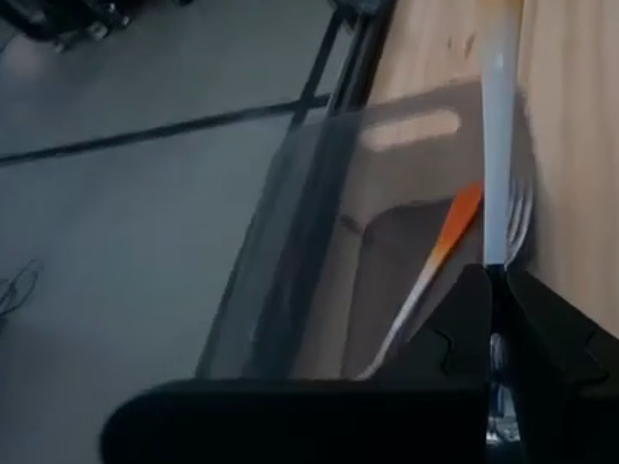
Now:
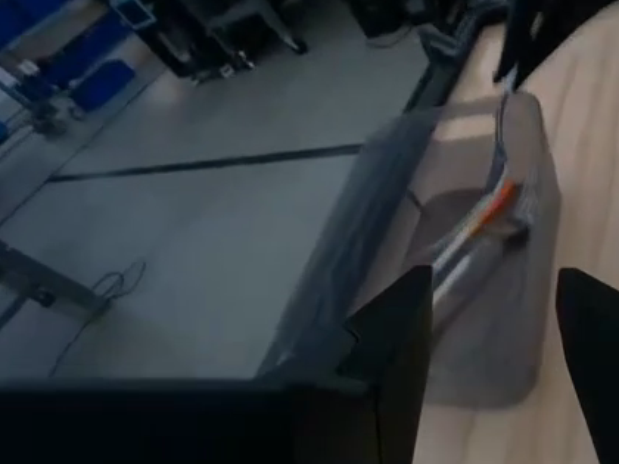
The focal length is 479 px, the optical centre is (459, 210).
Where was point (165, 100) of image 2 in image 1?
[25, 72]
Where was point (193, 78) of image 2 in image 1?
[56, 43]
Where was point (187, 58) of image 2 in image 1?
[42, 17]
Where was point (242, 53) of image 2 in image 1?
[113, 7]
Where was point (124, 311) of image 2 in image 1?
[23, 326]
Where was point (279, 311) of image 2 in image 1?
[209, 302]
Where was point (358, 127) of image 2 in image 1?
[267, 85]
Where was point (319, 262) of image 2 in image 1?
[232, 331]
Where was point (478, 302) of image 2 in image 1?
hidden
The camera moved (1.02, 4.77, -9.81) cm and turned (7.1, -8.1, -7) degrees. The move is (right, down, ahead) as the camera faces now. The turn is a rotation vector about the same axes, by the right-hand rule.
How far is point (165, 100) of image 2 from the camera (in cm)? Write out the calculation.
Same point in image 1: (25, 72)
Lens distortion: too large to triangulate
Estimated depth ≈ 394.2 cm
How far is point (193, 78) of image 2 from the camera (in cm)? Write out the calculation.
Same point in image 1: (56, 43)
Lens distortion: too large to triangulate
Estimated depth ≈ 386.4 cm
